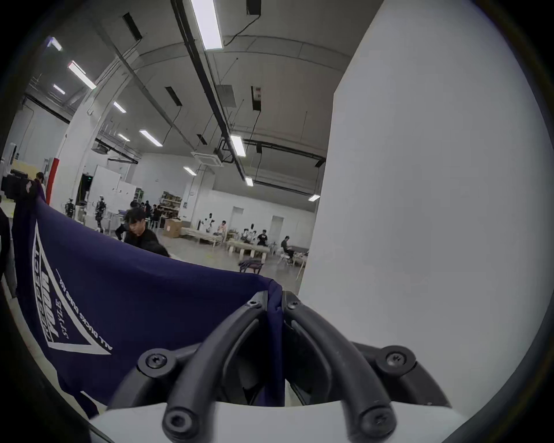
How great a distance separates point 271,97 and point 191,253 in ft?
19.30

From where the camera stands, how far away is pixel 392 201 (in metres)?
0.46

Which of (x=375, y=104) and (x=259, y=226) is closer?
(x=375, y=104)

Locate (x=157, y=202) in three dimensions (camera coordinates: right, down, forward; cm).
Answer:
(-701.5, -111.8, 790.5)

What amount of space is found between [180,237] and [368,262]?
8407mm

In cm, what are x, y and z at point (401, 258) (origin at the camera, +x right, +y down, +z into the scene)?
(35.1, 10.2, 36.9)

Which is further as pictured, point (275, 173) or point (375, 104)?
point (275, 173)

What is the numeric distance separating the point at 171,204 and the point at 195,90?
20.992 ft

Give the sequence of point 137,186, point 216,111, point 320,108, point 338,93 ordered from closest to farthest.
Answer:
point 338,93 → point 216,111 → point 320,108 → point 137,186

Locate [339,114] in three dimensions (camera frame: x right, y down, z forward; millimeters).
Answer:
(571, -990, 1230)

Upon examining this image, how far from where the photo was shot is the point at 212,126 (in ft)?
20.00

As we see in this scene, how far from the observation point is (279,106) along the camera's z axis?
454.3 centimetres

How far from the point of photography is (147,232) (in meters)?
1.46

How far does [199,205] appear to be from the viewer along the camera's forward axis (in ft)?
27.19

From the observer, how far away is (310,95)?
12.491 ft

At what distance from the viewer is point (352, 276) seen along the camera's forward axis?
0.62 meters

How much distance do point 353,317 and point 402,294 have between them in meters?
0.26

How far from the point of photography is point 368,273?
511 mm

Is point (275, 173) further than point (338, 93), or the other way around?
point (275, 173)

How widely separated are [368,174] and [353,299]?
551 millimetres

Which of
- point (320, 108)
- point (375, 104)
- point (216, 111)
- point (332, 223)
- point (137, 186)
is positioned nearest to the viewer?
point (375, 104)

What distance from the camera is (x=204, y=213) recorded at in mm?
8305

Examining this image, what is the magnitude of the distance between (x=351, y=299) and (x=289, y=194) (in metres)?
8.52
